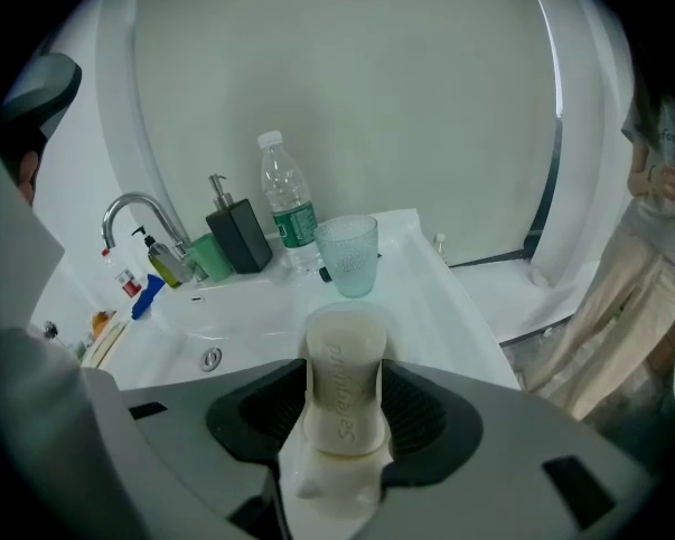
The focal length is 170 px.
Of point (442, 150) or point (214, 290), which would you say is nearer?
point (214, 290)

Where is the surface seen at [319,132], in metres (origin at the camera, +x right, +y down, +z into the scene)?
(-0.049, -0.382, 0.395)

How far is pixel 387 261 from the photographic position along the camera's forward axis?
0.299 m

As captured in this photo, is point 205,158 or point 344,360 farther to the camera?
point 205,158

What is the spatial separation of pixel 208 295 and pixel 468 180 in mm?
862

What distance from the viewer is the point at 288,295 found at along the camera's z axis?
332 mm

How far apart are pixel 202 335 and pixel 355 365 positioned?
0.558m

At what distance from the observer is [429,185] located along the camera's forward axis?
489 millimetres

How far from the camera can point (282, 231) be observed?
255 millimetres

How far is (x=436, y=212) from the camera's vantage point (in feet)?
1.800

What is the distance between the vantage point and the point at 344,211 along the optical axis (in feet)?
1.777

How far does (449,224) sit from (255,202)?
70.2 centimetres

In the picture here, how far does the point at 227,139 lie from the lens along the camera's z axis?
0.380m

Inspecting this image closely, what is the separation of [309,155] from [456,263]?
0.737 meters

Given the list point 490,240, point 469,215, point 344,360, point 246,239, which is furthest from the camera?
point 490,240

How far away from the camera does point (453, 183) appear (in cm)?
48.0

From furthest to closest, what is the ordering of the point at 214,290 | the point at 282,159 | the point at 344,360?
1. the point at 214,290
2. the point at 282,159
3. the point at 344,360

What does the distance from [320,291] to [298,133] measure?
438 millimetres

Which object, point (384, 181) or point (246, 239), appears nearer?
point (246, 239)

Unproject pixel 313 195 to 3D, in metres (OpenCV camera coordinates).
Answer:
(-0.074, -0.236, 0.506)

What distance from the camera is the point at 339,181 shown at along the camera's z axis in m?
0.483

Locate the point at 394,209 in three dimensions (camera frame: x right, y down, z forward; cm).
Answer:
(19.3, -20.6, 54.2)

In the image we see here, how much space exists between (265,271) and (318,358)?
27.4 centimetres
